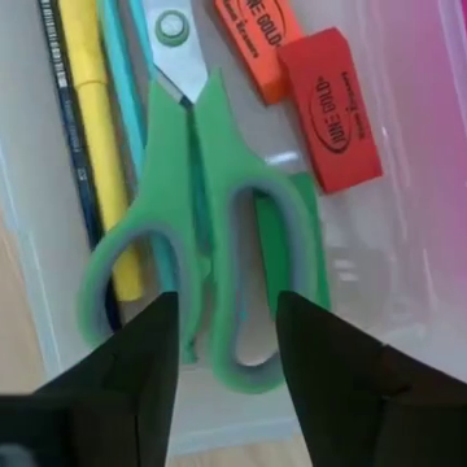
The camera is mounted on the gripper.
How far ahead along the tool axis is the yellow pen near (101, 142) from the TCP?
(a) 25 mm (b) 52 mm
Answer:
(b)
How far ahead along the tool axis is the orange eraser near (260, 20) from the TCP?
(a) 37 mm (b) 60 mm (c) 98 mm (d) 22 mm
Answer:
(b)
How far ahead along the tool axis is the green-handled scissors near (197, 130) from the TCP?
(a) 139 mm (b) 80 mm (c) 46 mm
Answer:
(c)
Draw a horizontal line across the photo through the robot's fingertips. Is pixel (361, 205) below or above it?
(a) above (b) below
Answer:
(a)
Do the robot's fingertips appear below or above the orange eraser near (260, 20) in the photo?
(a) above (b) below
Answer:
(b)
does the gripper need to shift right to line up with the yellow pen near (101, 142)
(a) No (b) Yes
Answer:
(a)
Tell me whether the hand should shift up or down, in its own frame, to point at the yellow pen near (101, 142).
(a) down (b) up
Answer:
(b)
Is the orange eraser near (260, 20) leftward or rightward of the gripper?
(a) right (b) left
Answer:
(a)
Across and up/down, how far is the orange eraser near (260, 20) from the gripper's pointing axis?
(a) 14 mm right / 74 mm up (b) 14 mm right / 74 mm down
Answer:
(a)
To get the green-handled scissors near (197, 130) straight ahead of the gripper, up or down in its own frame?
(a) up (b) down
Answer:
(a)
